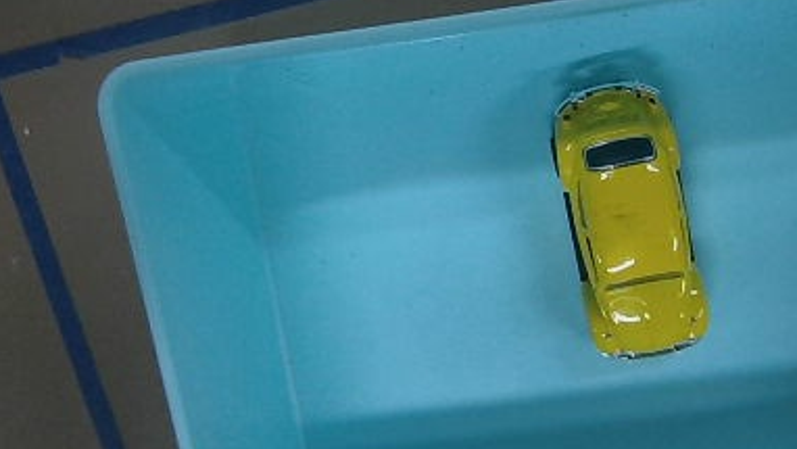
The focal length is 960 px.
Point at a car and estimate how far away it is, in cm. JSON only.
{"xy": [614, 136], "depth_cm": 35.7}
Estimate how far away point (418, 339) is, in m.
0.409
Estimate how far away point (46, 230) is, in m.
0.413
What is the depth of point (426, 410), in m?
0.415
